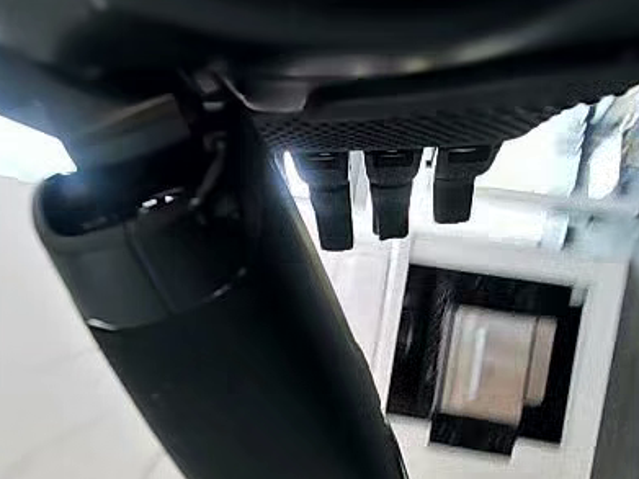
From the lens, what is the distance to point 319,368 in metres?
0.067

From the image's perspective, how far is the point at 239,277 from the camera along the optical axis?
0.063 m

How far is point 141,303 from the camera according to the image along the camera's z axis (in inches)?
2.42

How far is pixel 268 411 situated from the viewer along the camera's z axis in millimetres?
67

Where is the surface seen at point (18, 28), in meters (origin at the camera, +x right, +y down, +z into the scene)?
(-0.030, -0.021, 0.052)

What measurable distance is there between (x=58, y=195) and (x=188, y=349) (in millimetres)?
24

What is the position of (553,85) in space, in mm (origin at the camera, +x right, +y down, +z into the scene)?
(26, -17, 56)

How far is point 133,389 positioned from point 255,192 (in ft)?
0.108

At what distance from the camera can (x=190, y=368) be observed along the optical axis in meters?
0.065

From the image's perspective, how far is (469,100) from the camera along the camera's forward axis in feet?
0.190

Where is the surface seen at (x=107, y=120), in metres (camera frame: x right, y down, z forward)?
(-0.024, -0.013, 0.058)

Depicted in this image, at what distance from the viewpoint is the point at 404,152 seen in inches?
5.22

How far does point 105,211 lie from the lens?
2.33 inches

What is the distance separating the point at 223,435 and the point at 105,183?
0.123 feet

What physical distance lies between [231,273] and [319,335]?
0.050 feet

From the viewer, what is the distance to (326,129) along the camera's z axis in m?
0.097

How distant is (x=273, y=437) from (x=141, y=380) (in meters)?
0.020
